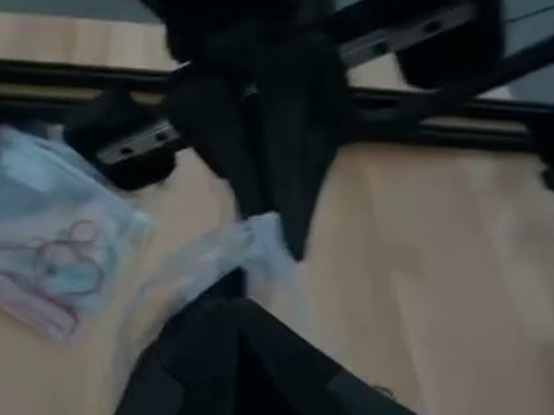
- Would you say the surface at (85, 192) or the surface at (376, 202) is farther from the camera?
- The surface at (376, 202).
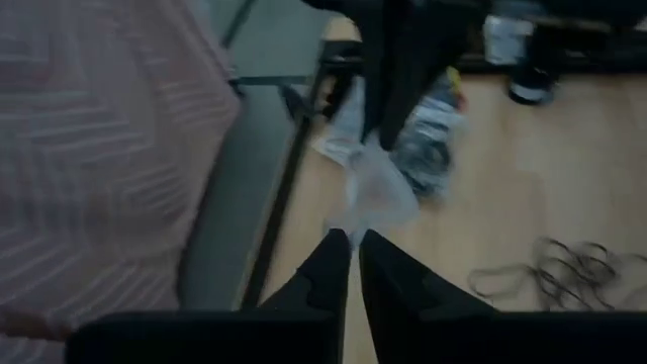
- Would you say the surface at (478, 142) or the surface at (2, 203) is farther from the camera?
- The surface at (2, 203).
